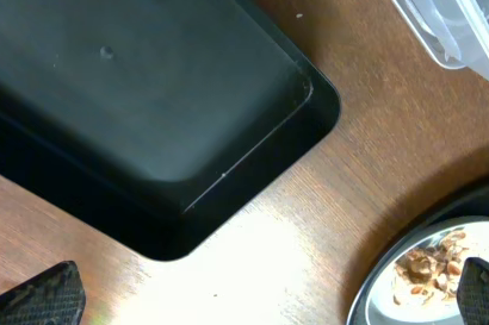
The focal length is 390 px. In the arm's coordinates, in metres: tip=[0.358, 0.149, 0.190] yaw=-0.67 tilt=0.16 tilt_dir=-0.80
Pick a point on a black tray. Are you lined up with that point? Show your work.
Black tray: pixel (97, 69)
Where the gripper would land: (229, 61)
Gap right in the picture ≈ -0.091 m
Gap up in the picture ≈ -0.002 m
Picture right, in the arm's axes = (cos(yaw), sin(yaw)) = (cos(-0.67), sin(-0.67)) = (0.784, -0.621)
Picture up, in the arm's axes = (-sin(yaw), cos(yaw)) = (0.621, 0.784)
Move = gap right · picture right + gap up · picture up = -0.091 · (0.784, -0.621) + (-0.002) · (0.621, 0.784) = (-0.073, 0.055) m
New position = tip + move = (0.358, 0.149) + (-0.073, 0.055) = (0.285, 0.204) m
Distance to move = √((-0.073)² + 0.055²) = 0.091 m
Lined up (within 0.02 m)? 0.091 ≥ 0.02, so no
